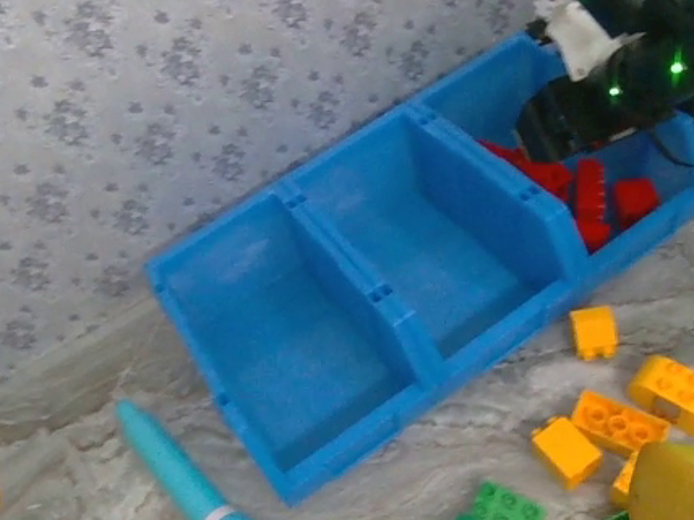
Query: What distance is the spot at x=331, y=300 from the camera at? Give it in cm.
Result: 64.6 centimetres.
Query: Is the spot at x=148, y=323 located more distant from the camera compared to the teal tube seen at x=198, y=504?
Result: Yep.
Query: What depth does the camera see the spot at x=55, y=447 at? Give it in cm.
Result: 61.3 centimetres.
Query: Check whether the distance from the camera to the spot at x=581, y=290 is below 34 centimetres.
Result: Nope.
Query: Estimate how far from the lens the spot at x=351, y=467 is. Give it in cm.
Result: 52.3 centimetres.
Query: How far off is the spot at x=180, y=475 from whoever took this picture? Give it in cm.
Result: 53.4 centimetres.
